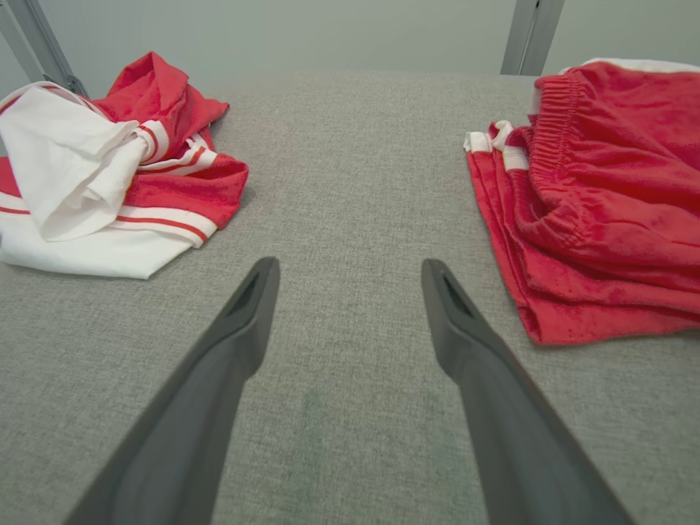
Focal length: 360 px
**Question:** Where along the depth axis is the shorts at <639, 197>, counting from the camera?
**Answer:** 6.6 inches

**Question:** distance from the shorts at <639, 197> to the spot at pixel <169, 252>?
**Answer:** 9.4 inches

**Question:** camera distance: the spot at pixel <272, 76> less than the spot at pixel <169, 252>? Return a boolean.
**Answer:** false

